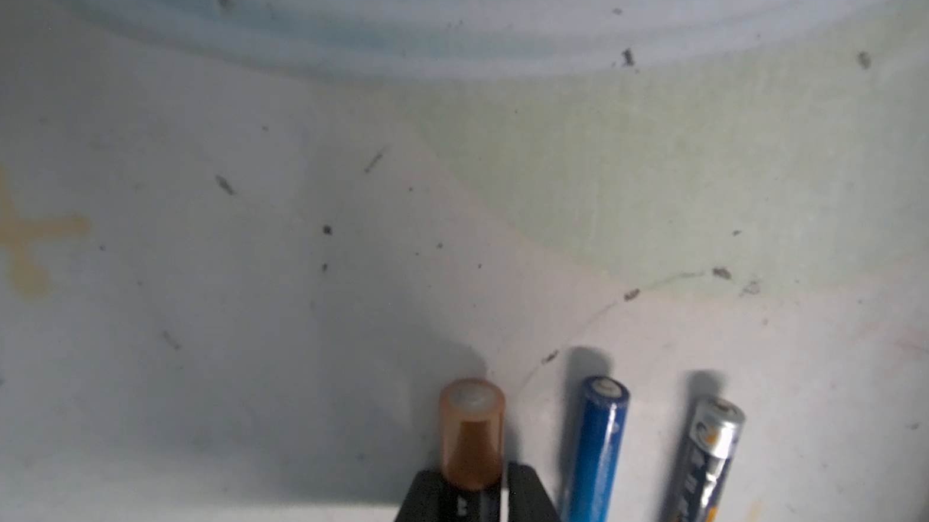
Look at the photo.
(1) How much should the claw move across and up or down to aim at the copper-and-black battery @ (471, 439)?
Solution: 0.0 inches to the left, 0.7 inches up
(2) Robot, is the silver-and-black battery @ (703, 481) under 1 inch from your finger tips? Return a boolean.
Solution: false
(3) Is the blue battery @ (595, 469) inside 2 inches of the manipulator's finger tips? Return a boolean.
Solution: true
